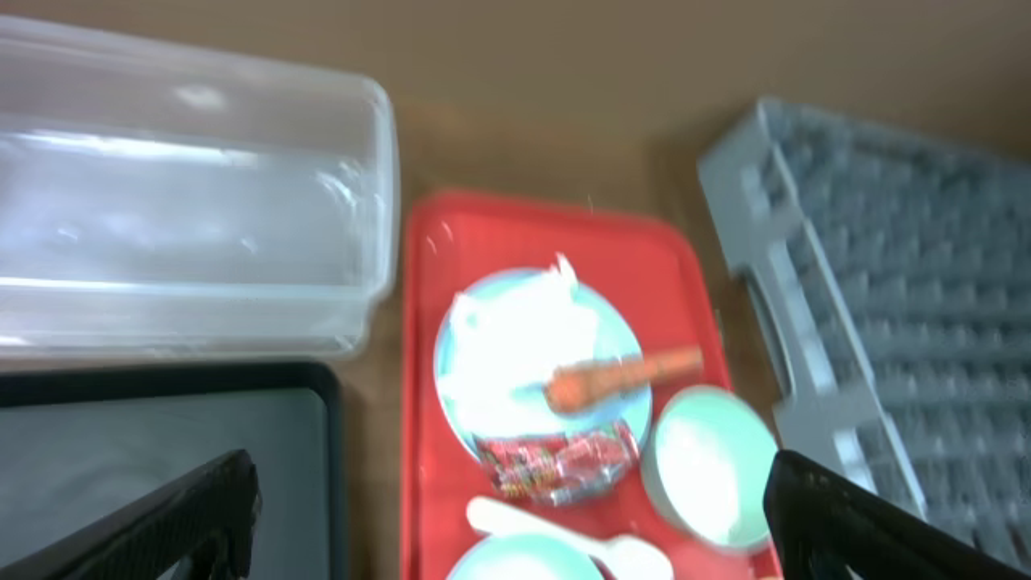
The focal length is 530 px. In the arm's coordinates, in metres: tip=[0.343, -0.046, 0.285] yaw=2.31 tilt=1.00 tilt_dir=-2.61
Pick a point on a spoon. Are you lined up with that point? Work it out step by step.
Spoon: at (495, 514)
Where the gripper would land if it went straight down: (377, 552)
Gap right in the image: about 0.078 m
Gap up in the image: about 0.025 m
Image right, in the arm's axes = (cos(yaw), sin(yaw)) = (cos(2.31), sin(2.31)) = (-0.674, 0.739)
Image up, in the arm's axes = (-sin(yaw), cos(yaw)) = (-0.739, -0.674)
Move = gap right * image right + gap up * image up = 0.078 * (-0.674, 0.739) + 0.025 * (-0.739, -0.674) = (-0.071, 0.041) m
Target = tip + move = (0.343, -0.046) + (-0.071, 0.041) = (0.272, -0.005) m
Distance to move = sqrt((-0.071)^2 + 0.041^2) = 0.082 m
Lined up (within 0.02 m)? 0.082 >= 0.02, so no
